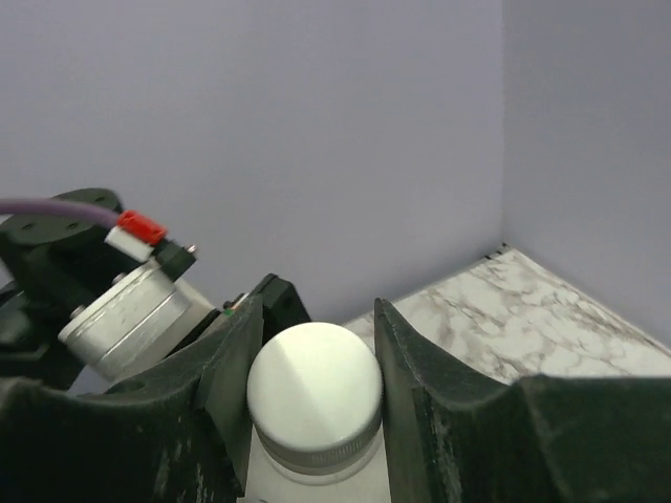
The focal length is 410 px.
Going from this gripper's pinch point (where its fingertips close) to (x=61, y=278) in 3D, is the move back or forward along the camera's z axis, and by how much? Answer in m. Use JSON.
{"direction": "forward", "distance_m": 0.059}

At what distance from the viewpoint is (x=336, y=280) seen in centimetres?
81.3

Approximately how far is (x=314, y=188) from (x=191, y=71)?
0.254 meters

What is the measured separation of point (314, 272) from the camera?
784mm

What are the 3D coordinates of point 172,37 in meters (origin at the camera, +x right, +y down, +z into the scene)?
(-0.211, -0.276, 0.517)

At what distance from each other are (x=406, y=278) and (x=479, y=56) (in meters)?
0.445

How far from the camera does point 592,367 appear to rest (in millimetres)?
646

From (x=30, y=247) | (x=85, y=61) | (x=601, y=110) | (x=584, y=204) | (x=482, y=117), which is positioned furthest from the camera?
(x=482, y=117)

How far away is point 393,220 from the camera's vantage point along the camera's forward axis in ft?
2.619

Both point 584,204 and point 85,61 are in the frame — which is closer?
point 85,61

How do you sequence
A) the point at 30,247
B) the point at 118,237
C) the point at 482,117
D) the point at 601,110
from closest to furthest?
the point at 118,237, the point at 30,247, the point at 601,110, the point at 482,117

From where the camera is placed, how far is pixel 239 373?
0.360ft

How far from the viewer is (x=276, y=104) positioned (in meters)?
0.606

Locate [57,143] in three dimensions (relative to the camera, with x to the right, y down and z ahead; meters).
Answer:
(-0.363, -0.144, 0.523)

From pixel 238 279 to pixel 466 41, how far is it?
0.558 m

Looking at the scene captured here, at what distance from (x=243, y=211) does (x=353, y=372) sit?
0.583 m

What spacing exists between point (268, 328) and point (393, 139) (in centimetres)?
55.9

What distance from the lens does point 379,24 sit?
60.9cm

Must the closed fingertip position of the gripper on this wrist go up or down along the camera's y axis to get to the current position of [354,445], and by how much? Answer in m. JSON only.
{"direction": "down", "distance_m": 0.032}

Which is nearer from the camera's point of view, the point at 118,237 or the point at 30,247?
the point at 118,237

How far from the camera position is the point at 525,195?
2.687 feet

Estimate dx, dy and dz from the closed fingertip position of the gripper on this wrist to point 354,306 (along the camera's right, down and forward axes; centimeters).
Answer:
(4.0, 9.0, 71.9)

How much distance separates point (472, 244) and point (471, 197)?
120 mm

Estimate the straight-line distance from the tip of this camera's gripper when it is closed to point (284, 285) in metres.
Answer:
0.084

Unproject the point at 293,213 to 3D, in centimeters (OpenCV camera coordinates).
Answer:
(-7.8, -7.1, 70.5)

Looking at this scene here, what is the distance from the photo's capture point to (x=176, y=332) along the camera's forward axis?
0.560ft

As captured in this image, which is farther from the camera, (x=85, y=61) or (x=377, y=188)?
(x=377, y=188)
